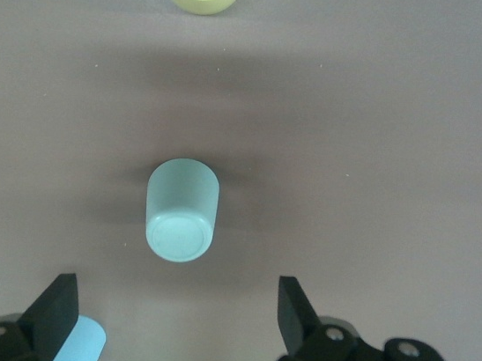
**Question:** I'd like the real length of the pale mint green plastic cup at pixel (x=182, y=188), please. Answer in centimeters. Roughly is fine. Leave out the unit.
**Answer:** 10

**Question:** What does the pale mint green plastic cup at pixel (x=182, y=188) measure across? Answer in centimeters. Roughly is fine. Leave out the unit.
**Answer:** 6

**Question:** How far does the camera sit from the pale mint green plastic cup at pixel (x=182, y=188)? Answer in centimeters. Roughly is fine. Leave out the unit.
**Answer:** 30

